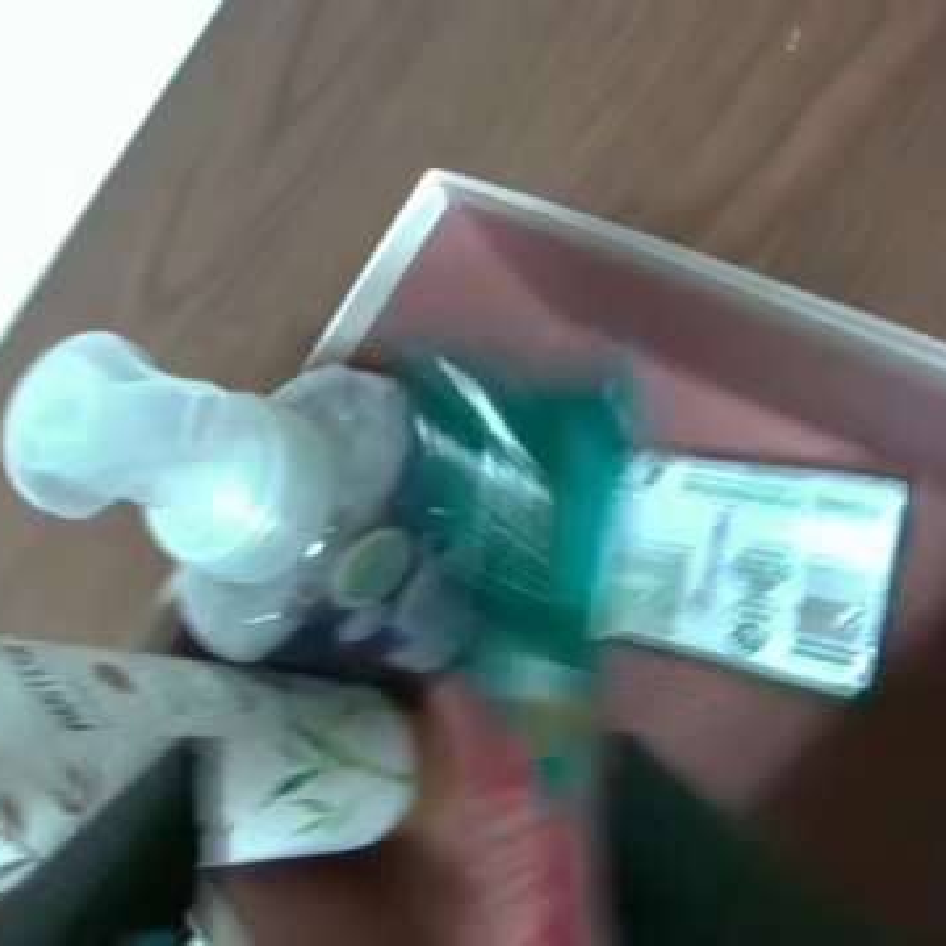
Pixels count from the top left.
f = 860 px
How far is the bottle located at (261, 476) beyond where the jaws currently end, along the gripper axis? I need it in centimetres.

roughly 8.9 cm

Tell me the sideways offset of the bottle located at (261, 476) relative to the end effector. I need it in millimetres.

left: 25 mm

